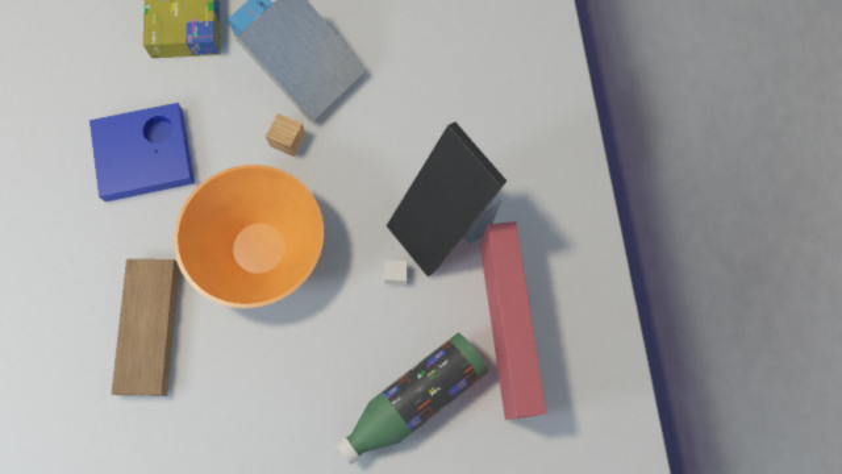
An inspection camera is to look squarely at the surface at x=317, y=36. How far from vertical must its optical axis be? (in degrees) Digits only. 32
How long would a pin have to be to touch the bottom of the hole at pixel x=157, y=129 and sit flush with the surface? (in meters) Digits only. 0.018
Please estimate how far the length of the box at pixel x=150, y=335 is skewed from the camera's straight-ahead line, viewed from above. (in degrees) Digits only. 4
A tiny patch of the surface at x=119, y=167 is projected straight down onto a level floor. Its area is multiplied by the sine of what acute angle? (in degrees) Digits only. 90
